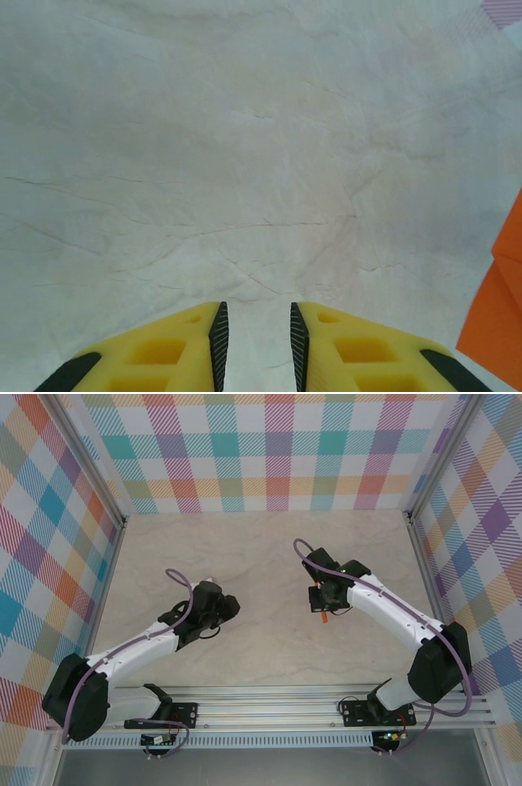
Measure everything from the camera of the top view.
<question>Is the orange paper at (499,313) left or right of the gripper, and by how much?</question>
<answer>right: 19.9 centimetres</answer>
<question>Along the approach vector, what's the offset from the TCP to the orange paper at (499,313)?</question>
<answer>12.3 centimetres</answer>
